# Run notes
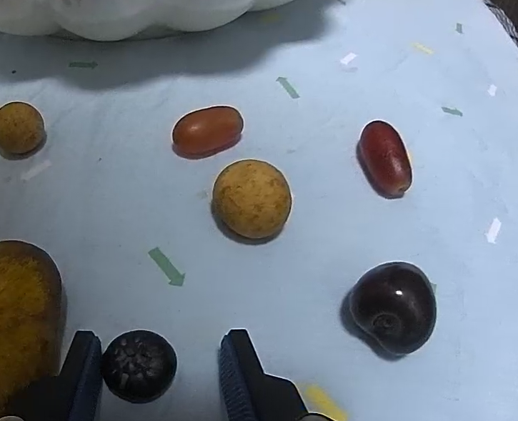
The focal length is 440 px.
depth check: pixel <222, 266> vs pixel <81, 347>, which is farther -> pixel <222, 266>
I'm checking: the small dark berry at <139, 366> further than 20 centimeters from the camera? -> nope
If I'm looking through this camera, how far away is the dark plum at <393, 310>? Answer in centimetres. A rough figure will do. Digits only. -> 13
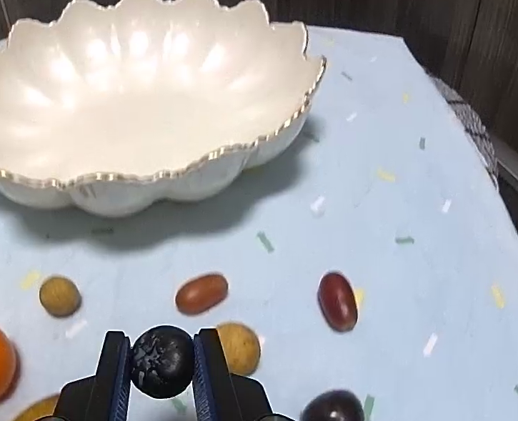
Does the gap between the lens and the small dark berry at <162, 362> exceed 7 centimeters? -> yep
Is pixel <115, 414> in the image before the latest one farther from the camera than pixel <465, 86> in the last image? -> nope
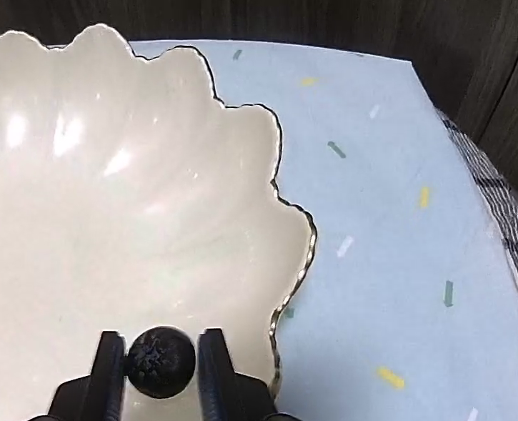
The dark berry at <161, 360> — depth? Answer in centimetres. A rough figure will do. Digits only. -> 11
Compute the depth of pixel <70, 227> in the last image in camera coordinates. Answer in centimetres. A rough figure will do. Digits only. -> 23
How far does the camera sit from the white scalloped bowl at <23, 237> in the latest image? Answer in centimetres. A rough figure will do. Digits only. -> 22
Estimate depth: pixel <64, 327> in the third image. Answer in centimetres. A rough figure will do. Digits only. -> 19
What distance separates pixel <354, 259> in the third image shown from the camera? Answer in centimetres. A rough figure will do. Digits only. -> 23
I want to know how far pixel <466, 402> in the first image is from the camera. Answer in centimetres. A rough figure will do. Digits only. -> 13
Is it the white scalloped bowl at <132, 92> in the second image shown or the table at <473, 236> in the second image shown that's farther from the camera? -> white scalloped bowl
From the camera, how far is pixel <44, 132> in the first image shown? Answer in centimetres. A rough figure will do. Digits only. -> 16
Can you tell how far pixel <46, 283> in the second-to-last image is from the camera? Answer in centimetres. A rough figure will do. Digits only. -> 22
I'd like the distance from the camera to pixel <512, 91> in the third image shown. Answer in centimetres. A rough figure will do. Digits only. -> 30
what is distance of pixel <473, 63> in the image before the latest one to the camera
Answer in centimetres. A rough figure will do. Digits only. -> 44
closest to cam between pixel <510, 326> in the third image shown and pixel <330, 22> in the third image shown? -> pixel <510, 326> in the third image shown
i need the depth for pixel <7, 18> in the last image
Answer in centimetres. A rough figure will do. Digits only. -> 39
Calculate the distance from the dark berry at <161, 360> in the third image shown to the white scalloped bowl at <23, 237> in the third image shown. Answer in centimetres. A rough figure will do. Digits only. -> 15
